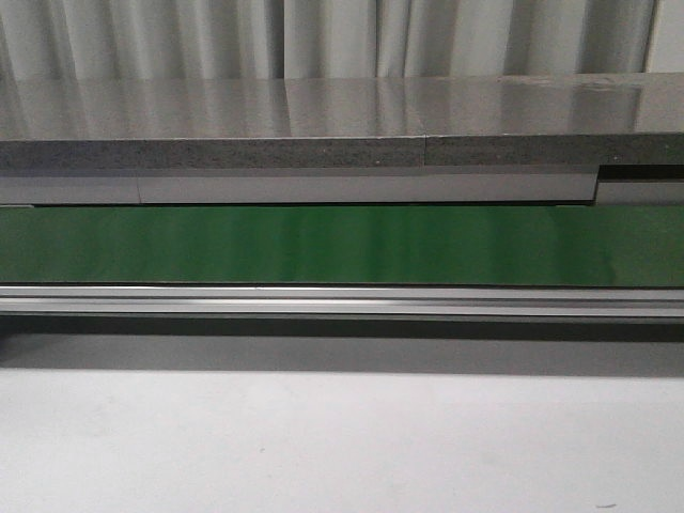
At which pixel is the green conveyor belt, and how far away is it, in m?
(473, 246), 0.405 m
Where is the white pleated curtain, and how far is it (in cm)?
(42, 41), 127.1 cm
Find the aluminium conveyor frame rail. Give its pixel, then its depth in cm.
(15, 300), 37.6 cm
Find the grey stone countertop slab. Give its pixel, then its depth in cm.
(636, 119), 120.7 cm
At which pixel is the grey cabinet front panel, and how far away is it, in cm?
(608, 185), 67.1 cm
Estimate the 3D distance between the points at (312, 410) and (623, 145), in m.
0.517
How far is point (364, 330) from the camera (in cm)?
42.5
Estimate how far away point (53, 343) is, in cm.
41.4
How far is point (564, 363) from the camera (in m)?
0.380
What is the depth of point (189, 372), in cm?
38.1
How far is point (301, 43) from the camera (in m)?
1.213
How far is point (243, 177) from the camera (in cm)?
68.8
